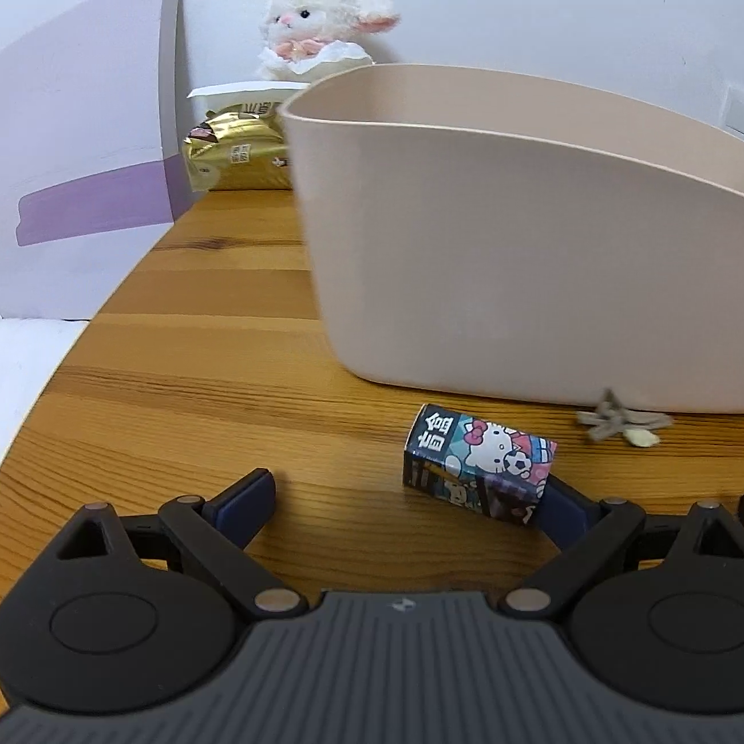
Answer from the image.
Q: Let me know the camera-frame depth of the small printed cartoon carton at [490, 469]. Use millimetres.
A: 131 millimetres
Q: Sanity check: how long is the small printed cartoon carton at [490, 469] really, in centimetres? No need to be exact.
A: 5 centimetres
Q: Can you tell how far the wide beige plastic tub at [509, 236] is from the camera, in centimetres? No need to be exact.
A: 12 centimetres
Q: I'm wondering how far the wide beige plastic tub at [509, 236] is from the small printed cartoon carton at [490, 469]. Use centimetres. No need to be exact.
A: 7 centimetres
